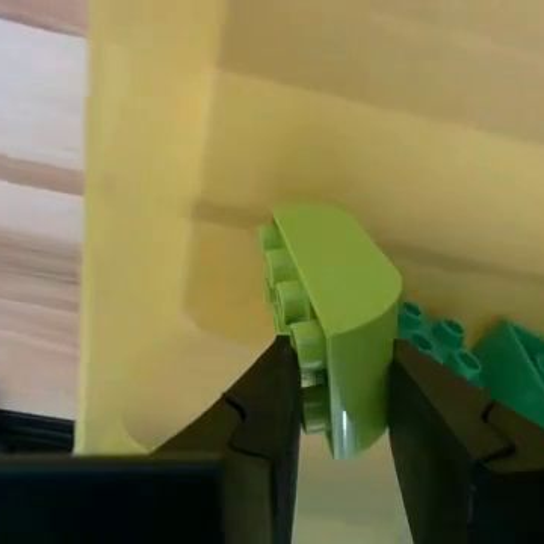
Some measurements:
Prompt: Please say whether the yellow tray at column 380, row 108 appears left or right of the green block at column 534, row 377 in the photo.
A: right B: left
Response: B

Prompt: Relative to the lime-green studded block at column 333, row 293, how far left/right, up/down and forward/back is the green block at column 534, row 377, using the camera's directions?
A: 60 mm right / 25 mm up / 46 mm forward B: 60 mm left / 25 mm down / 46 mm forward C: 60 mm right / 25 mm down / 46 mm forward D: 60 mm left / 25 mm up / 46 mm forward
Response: C

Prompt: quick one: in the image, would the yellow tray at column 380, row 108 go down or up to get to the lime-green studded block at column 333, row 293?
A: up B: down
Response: B

